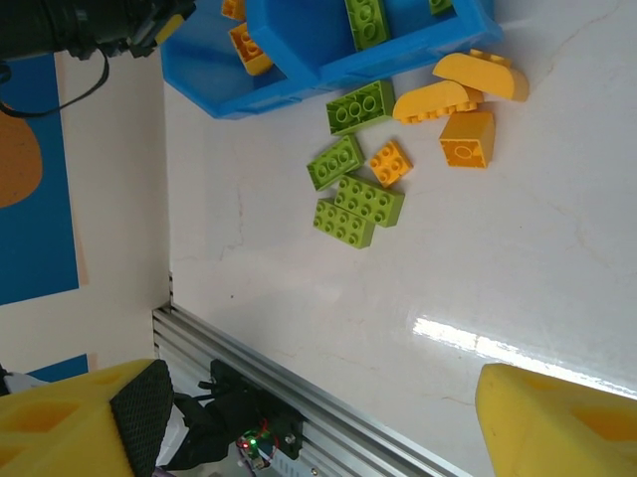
<question>with the translucent blue plastic tray seen at (304, 35) as reference, is the lime green brick seen at (361, 198) up or down in the image</question>
<answer>down</answer>
<question>In the photo, compared with the lime-green brick seen at (341, 158), is the translucent blue plastic tray seen at (304, 35) down or up?</question>
<answer>up</answer>
<question>The gripper won't move. Which way, right or left in this image, does the lime green brick seen at (361, 198) have to travel to get in line with it?</question>
<answer>left</answer>
<question>If the gripper's fingertips can go 50 cm, is the lime green lego seen at (368, 104) close enough to reach in a straight line?</question>
<answer>yes</answer>
<question>Hey, can you tell whether the gripper is left or right of the lime-green brick seen at (341, 158) in this picture?</question>
<answer>left</answer>
<question>If I jog the gripper right, will it be heading toward the translucent blue plastic tray seen at (304, 35)?</question>
<answer>no</answer>
